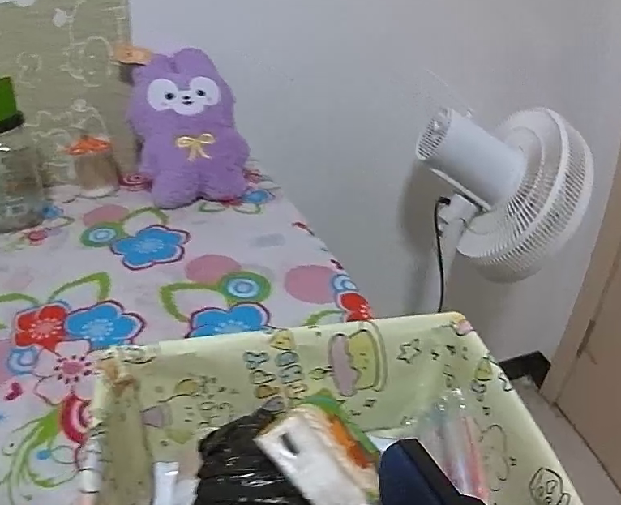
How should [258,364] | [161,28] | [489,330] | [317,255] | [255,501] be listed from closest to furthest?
[255,501] → [258,364] → [317,255] → [161,28] → [489,330]

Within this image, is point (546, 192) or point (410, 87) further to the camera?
point (410, 87)

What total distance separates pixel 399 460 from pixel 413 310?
96.5 cm

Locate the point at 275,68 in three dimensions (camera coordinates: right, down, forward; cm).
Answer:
(-4.1, -27.1, 70.4)

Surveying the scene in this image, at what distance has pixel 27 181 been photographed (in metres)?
0.516

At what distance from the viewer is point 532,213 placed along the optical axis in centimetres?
65.6

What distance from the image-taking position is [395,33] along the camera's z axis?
743mm

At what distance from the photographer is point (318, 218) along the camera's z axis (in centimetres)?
85.2

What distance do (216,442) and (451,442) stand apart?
115mm

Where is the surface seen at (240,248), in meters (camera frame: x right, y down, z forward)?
(-0.072, -0.004, 0.510)

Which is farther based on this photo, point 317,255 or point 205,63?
point 205,63

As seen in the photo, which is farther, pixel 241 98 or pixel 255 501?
pixel 241 98

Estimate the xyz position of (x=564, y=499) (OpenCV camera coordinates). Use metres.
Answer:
(0.111, 0.093, 0.167)

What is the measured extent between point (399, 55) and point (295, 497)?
2.387ft

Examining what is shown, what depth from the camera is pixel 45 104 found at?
0.600 m

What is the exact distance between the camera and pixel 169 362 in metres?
0.228

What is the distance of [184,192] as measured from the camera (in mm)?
580

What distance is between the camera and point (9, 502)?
0.231 meters

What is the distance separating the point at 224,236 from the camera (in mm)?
528

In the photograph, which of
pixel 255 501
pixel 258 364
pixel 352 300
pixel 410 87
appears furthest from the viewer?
pixel 410 87

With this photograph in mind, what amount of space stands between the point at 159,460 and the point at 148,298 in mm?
195

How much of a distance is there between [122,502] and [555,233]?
63.7 centimetres

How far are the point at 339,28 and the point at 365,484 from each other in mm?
679
